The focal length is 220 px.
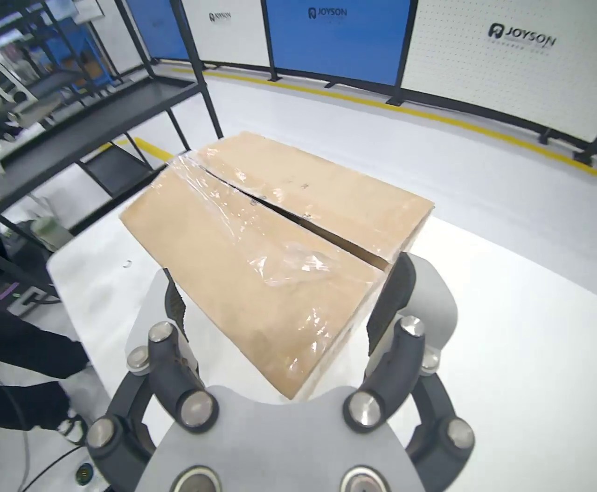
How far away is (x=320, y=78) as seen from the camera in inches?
90.82

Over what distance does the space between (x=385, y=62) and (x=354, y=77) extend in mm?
319

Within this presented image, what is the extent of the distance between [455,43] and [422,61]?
255mm

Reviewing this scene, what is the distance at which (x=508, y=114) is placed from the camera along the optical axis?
1.502 meters

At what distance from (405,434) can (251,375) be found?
20.7 centimetres

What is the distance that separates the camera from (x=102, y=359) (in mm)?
347

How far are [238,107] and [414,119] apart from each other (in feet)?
5.580

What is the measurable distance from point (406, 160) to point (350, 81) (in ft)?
3.941

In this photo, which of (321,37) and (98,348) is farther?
(321,37)

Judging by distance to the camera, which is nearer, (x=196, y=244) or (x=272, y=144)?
(x=196, y=244)

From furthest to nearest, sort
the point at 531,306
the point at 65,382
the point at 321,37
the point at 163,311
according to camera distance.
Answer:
the point at 321,37, the point at 65,382, the point at 531,306, the point at 163,311

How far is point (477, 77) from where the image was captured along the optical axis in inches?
58.26

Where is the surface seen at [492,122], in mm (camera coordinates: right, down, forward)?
(1648, -993, 1672)

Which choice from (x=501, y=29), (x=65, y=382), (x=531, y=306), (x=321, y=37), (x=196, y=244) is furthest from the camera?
(x=321, y=37)

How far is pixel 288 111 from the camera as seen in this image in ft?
7.035

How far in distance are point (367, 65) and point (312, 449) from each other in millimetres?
2607

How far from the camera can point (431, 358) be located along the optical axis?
0.245 ft

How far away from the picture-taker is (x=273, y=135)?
1913 mm

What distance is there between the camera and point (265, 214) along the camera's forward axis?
25.2 cm

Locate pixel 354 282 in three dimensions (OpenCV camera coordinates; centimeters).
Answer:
(5.6, 3.3, 19.7)

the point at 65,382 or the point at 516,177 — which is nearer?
the point at 65,382

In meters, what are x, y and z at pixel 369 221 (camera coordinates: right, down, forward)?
(0.084, -0.024, 0.235)

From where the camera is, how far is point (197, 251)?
9.40 inches
